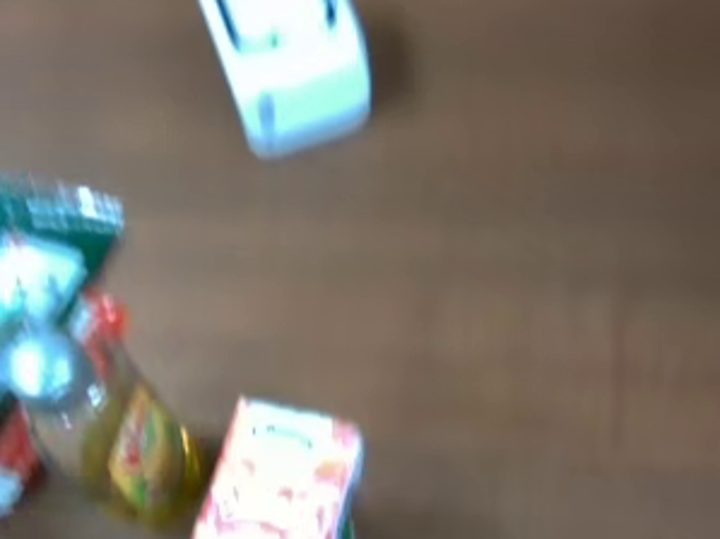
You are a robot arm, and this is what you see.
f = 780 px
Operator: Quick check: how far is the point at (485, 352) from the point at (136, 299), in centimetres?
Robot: I'd say 21.6 centimetres.
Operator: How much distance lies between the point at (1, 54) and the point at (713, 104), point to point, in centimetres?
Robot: About 53.0 centimetres, straight-line.
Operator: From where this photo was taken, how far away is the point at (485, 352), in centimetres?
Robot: Estimated at 45.3 centimetres.
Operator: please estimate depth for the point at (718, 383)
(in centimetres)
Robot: It's roughly 43.7 centimetres from the lens.
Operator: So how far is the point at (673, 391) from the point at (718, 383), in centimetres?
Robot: 2.3 centimetres or so.
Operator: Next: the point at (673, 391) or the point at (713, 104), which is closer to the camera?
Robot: I'd say the point at (673, 391).
